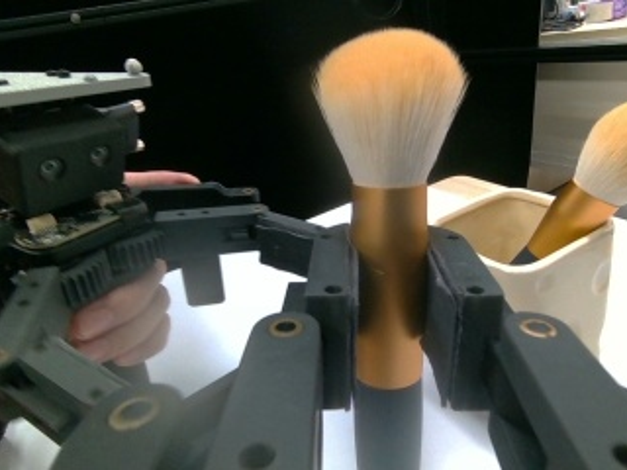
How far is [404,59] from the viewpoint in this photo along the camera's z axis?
68 mm

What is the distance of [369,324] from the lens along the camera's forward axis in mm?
83

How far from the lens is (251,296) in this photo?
0.429 metres

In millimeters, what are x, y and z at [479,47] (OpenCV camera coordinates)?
(470, -531, 1167)

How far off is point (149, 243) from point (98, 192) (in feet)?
0.098

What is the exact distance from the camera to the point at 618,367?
254 mm

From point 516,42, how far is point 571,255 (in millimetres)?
1188

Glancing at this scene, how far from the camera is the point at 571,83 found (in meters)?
1.351

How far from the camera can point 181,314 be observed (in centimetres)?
42.9

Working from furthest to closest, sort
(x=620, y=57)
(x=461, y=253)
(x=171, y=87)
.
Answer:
1. (x=620, y=57)
2. (x=171, y=87)
3. (x=461, y=253)

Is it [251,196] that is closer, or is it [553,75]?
[251,196]

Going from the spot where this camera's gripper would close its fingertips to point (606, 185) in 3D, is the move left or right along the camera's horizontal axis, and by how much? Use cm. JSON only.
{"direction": "right", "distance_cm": 12.0}

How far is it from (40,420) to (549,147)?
1.728m

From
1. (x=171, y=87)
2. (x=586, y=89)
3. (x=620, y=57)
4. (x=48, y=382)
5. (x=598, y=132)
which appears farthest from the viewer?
(x=586, y=89)

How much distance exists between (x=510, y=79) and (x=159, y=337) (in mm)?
1286

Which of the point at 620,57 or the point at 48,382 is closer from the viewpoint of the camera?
the point at 48,382

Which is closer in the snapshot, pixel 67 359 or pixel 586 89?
pixel 67 359

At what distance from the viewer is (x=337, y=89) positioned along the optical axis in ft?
0.231

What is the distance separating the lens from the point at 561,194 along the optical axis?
0.698ft

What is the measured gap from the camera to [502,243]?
11.06 inches

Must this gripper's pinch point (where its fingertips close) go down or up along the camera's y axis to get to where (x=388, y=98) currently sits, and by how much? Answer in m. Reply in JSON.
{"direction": "up", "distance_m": 0.028}

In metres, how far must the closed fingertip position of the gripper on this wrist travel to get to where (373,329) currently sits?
0.031

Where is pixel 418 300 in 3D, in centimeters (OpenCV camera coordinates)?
(2.0, 1.3, 8.1)

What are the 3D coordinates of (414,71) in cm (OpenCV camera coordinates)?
(1.6, -2.6, 6.7)

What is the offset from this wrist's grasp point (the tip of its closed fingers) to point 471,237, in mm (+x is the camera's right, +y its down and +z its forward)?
(85, -4, 160)

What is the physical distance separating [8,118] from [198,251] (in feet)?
0.268

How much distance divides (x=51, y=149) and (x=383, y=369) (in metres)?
0.140
